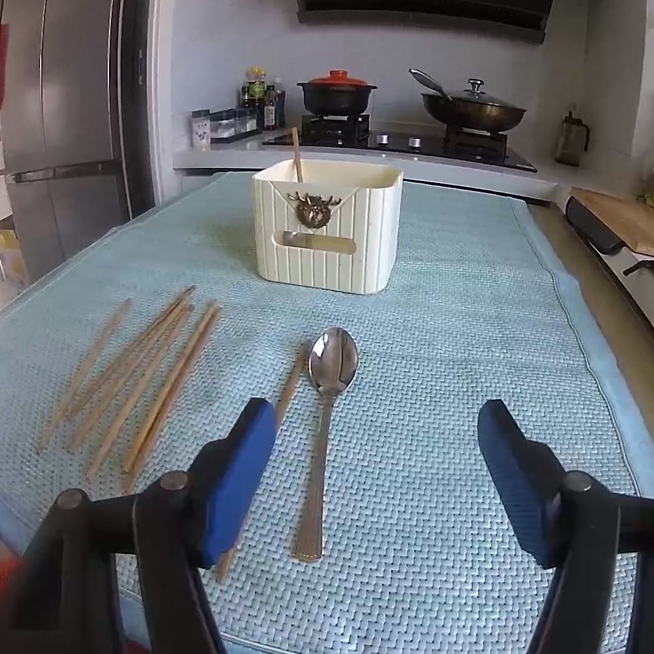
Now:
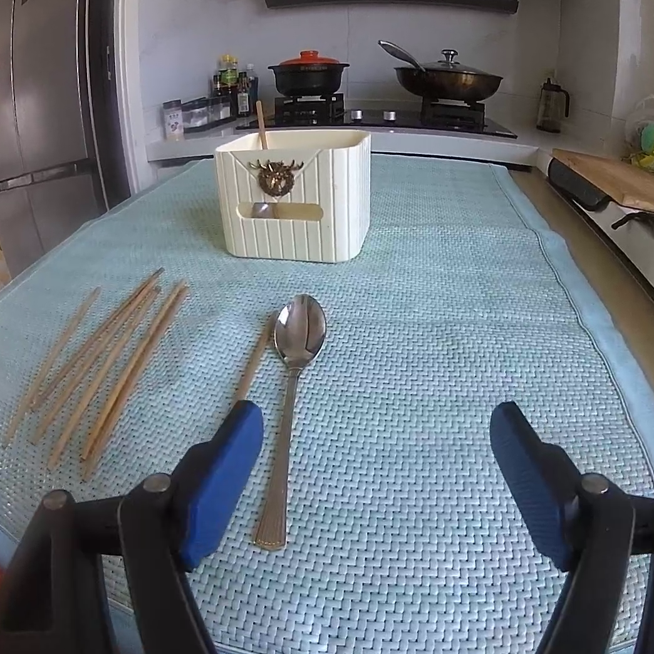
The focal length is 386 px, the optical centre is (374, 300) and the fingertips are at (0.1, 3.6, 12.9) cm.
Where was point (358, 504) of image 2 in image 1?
[386, 524]
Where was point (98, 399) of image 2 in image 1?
[137, 414]
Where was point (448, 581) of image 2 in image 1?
[461, 592]
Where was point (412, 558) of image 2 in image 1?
[432, 572]
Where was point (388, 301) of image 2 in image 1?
[413, 336]
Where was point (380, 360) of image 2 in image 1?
[406, 394]
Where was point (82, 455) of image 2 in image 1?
[123, 468]
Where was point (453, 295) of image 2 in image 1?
[472, 334]
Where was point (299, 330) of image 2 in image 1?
[333, 362]
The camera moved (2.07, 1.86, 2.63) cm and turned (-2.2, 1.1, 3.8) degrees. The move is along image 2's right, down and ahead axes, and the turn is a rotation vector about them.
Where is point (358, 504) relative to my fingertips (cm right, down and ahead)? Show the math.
In image 1: (386, 524)
Lens distortion: too large to triangulate
Depth by eye ≈ 18.8 cm
Right of the camera ≈ -0.9 cm
Down from the camera ≈ 11.0 cm
Offset = (right, down, depth) - fingertips = (-0.9, 11.0, 18.8) - (0.1, 3.6, 12.9) = (-1.0, 7.4, 5.9) cm
Is that point where the fingertips would close? no
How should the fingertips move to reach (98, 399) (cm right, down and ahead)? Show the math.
In image 1: (137, 414)
Lens distortion: too large to triangulate
Depth by eye ≈ 23.2 cm
Right of the camera ≈ -21.1 cm
Down from the camera ≈ 7.6 cm
Offset = (right, down, depth) - fingertips = (-21.1, 7.6, 23.2) - (0.1, 3.6, 12.9) = (-21.2, 4.0, 10.3) cm
Is that point where the fingertips would close? no
